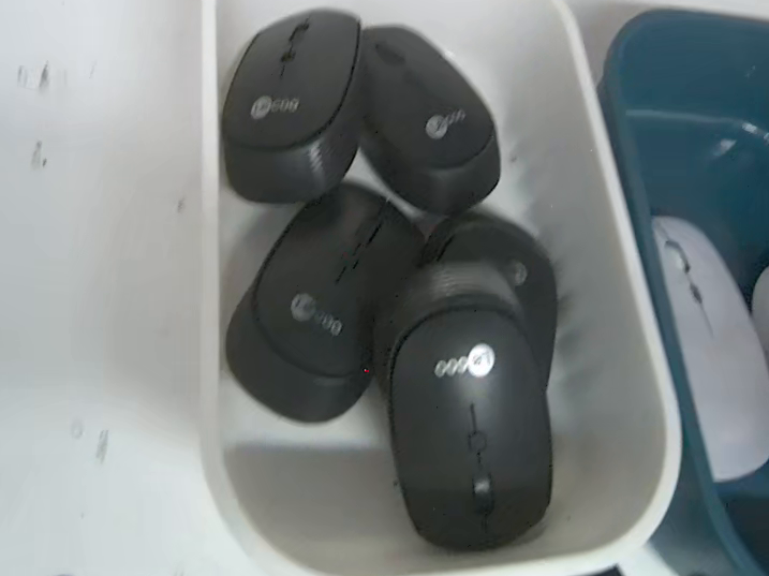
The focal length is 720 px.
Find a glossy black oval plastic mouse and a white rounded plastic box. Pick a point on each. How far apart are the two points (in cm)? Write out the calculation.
Glossy black oval plastic mouse: pixel (345, 253), depth ≈ 28.7 cm
White rounded plastic box: pixel (302, 481), depth ≈ 27.4 cm
Gap across the image ≈ 8.1 cm
Depth gap = 28.7 − 27.4 = 1.3 cm
Distance = √(gap across the image² + depth gap²) = √(8.1² + 1.3²) = 8.2 cm
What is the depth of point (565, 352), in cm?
30.2
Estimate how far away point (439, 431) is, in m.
0.252
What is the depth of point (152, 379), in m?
0.280
